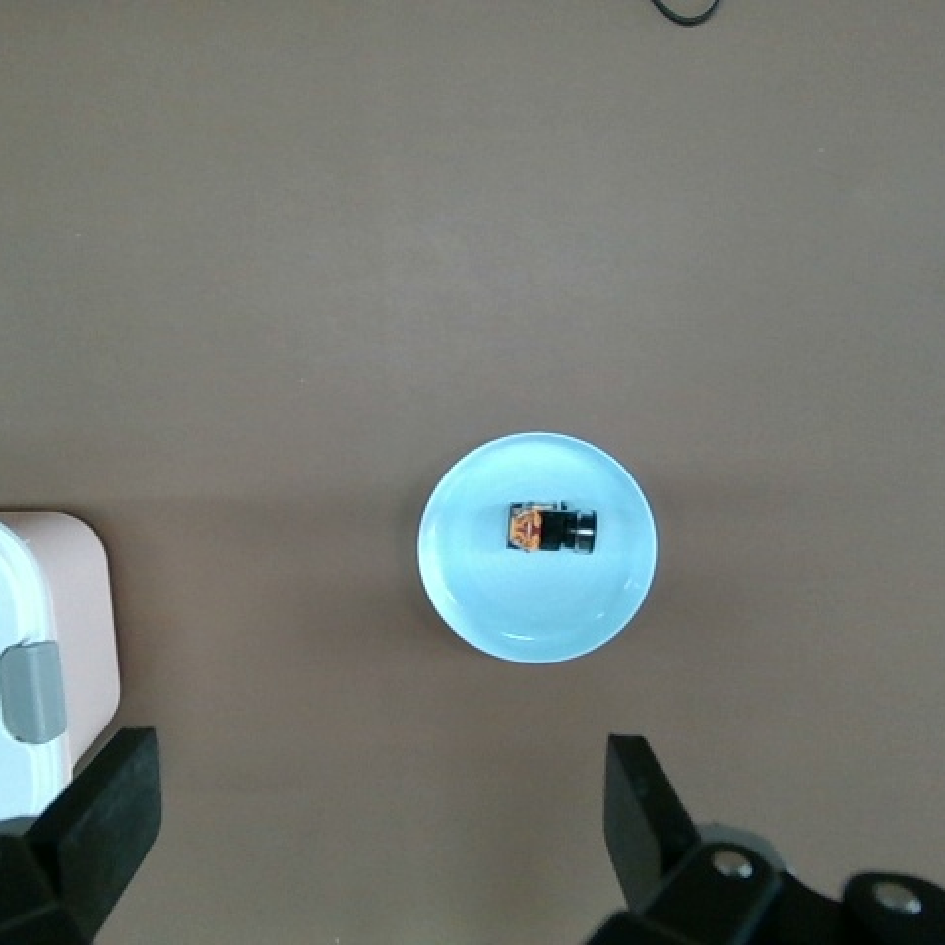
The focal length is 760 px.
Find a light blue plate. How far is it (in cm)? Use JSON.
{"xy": [542, 605], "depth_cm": 60.8}
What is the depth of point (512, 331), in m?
0.58
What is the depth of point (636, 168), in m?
0.56
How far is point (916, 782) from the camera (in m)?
0.61
